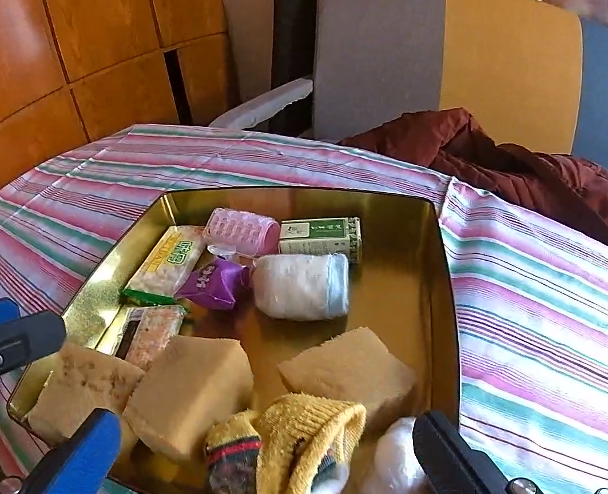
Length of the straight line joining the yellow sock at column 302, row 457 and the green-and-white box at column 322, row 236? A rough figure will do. 20 centimetres
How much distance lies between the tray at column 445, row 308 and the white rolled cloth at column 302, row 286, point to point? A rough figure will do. 10 centimetres
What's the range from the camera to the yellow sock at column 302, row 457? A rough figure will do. 13 centimetres
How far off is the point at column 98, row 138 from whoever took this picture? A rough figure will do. 90 centimetres
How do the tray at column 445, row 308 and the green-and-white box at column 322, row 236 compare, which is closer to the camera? the tray
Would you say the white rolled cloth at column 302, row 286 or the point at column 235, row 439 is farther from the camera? the white rolled cloth at column 302, row 286
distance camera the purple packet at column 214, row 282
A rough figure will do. 26 centimetres
